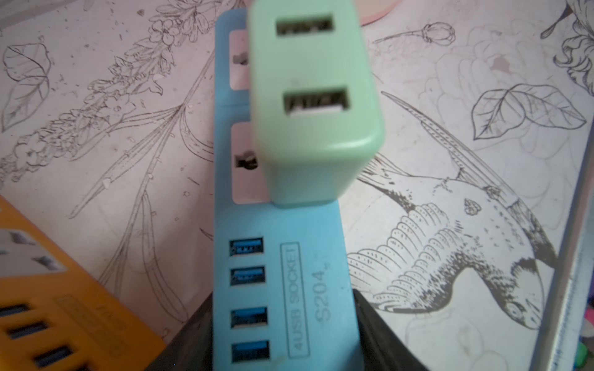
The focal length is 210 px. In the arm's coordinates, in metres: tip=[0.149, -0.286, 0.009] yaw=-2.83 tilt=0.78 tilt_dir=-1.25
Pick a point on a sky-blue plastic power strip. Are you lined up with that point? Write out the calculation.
Sky-blue plastic power strip: at (285, 317)
Going straight down, the gripper lands at: (287, 299)
Error right in the image ~ -0.001 m
Error up in the image ~ 0.000 m
Image right, in the arm's axes = (cos(yaw), sin(yaw)) = (cos(-2.83), sin(-2.83)) = (-0.952, -0.307)
Image up, in the arm's axes = (-sin(yaw), cos(yaw)) = (0.307, -0.952)
Move = error right * image right + error up * image up = -0.001 * (-0.952, -0.307) + 0.000 * (0.307, -0.952) = (0.001, 0.000) m
Target = tip + move = (0.149, -0.286) + (0.001, 0.000) = (0.150, -0.286) m
Distance to move = sqrt(0.001**2 + 0.000**2) = 0.001 m
Lined up (within 0.02 m)? 0.001 < 0.02, so yes
